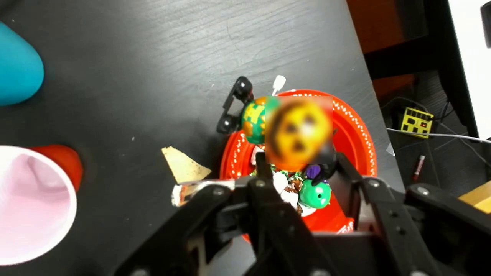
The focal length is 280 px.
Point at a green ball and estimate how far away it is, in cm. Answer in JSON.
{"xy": [314, 194], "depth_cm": 30.2}
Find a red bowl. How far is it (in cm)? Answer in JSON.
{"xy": [351, 140], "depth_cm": 31.1}
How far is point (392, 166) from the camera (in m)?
0.382
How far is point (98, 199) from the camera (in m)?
0.284
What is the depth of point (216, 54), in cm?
30.5
